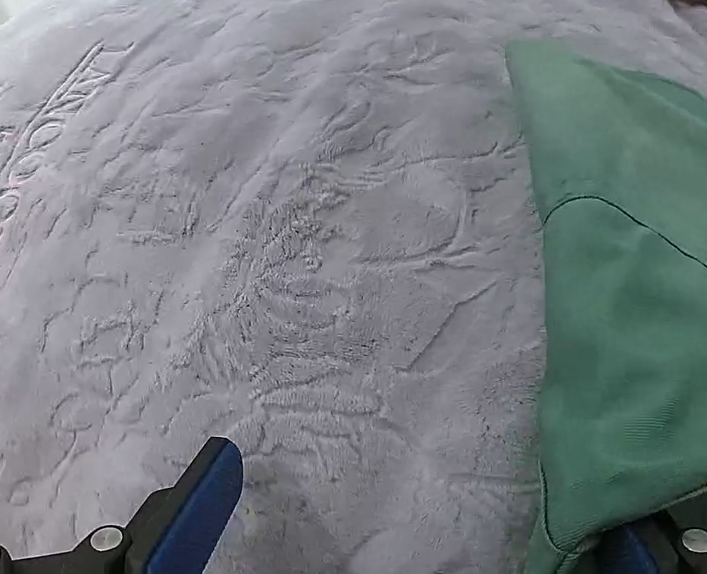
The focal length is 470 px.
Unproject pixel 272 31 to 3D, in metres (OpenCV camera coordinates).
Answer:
(-0.053, -0.159, 0.258)

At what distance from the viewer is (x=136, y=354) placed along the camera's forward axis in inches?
5.76

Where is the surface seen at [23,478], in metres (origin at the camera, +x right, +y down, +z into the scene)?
(-0.120, 0.065, 0.125)

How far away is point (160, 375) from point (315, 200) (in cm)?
8.6

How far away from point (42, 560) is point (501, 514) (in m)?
0.114

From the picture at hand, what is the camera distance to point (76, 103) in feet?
0.760

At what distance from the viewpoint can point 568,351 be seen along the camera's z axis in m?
0.123

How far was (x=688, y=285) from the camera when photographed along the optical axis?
0.410 feet

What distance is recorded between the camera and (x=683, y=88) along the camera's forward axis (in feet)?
0.715

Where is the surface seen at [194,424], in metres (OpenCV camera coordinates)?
(-0.050, 0.041, 0.134)

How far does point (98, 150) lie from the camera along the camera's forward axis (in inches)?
8.04

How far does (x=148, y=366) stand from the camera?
0.144 m

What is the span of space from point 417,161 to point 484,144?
0.033m

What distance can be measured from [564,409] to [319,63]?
0.208 meters

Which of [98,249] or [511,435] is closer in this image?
[511,435]

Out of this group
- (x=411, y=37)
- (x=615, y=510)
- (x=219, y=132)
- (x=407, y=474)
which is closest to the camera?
(x=615, y=510)

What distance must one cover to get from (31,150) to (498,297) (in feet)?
0.833

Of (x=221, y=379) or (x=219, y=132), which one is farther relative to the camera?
(x=219, y=132)

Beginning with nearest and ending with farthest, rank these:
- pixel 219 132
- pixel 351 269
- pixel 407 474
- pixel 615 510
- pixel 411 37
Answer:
1. pixel 615 510
2. pixel 407 474
3. pixel 351 269
4. pixel 219 132
5. pixel 411 37

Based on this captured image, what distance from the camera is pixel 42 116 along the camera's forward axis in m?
0.228

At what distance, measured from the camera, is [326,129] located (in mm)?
199

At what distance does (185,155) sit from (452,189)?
0.118 metres

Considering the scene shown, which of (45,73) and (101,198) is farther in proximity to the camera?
(45,73)
